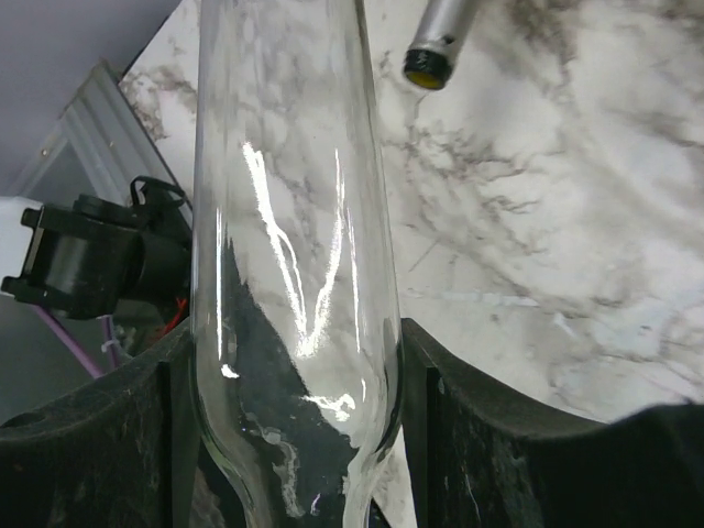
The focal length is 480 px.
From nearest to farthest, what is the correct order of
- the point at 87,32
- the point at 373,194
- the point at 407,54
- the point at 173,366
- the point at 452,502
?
the point at 452,502 < the point at 173,366 < the point at 373,194 < the point at 407,54 < the point at 87,32

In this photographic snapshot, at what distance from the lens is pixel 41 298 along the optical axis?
0.303 m

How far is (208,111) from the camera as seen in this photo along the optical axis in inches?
5.30

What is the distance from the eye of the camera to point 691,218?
283 mm

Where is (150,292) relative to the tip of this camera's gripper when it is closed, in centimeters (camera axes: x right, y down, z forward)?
(-15.1, 0.3, 23.3)

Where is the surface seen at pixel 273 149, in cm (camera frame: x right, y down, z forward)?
(-2.1, -3.0, 12.6)

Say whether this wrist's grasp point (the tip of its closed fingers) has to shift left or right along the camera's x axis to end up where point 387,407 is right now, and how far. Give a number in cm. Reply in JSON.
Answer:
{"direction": "right", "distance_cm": 2.3}

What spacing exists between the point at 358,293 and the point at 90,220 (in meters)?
0.274

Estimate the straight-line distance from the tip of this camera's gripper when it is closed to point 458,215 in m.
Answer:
0.218

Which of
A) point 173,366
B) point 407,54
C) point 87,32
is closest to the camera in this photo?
point 173,366

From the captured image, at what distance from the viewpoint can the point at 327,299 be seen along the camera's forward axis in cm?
11.5

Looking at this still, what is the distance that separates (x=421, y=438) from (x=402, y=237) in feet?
0.855

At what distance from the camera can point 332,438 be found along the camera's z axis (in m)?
0.107

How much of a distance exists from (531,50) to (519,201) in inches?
4.19

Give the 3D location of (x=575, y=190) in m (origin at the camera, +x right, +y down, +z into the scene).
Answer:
(0.141, -0.046, 0.310)

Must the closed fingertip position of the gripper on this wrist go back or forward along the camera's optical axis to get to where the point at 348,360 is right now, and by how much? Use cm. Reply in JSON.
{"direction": "back", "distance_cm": 3.7}

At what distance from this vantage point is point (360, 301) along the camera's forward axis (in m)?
0.117

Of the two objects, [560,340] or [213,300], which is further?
[560,340]

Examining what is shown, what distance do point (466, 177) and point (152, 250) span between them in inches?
9.72

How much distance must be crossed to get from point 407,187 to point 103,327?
0.339 meters

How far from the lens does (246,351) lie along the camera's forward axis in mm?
111

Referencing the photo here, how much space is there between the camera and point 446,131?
353mm

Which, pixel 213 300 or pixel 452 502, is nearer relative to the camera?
pixel 452 502

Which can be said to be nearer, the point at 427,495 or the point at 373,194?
the point at 427,495

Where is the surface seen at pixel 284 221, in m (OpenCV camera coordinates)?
(-0.017, -0.011, 0.120)

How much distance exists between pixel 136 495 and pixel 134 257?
0.314m

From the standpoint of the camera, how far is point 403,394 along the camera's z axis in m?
0.121
